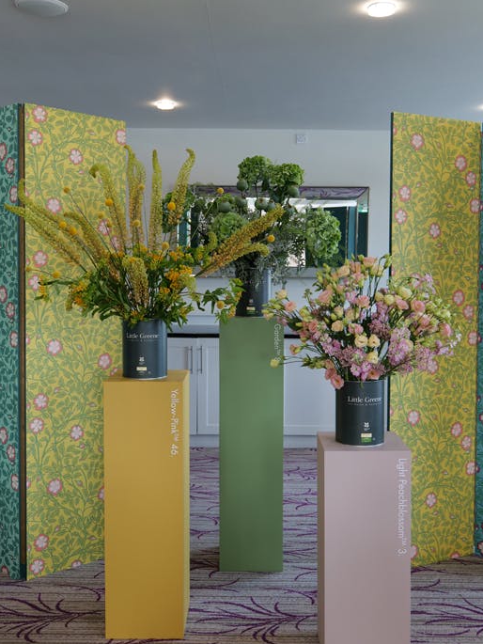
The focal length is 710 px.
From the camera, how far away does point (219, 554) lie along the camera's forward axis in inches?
137

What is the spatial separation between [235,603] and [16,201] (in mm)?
2006

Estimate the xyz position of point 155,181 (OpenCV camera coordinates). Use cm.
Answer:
(-32, -53, 268)

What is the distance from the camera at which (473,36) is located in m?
3.87

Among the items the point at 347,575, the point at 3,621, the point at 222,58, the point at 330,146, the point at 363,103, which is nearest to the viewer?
the point at 347,575

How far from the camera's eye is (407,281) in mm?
2513

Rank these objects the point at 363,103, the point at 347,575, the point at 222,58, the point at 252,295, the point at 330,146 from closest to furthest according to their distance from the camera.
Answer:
the point at 347,575, the point at 252,295, the point at 222,58, the point at 363,103, the point at 330,146

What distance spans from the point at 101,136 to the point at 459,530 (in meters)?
2.61

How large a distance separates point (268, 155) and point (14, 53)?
2.67 m

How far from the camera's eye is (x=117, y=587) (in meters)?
2.67

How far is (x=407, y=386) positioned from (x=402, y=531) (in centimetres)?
104

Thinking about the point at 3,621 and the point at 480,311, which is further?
the point at 480,311

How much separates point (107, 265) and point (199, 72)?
2.41 m

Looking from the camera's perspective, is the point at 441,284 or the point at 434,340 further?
the point at 441,284

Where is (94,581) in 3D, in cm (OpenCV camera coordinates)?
(-67, 119, 324)

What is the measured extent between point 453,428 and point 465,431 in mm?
73

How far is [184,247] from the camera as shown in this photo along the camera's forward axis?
2.71m

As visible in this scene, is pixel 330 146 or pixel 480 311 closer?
pixel 480 311

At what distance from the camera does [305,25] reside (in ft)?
12.3

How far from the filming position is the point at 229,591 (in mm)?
3134

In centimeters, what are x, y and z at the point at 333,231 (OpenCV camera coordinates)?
(42, -41, 324)

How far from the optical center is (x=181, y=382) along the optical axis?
8.73ft

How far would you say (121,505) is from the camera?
2660 mm
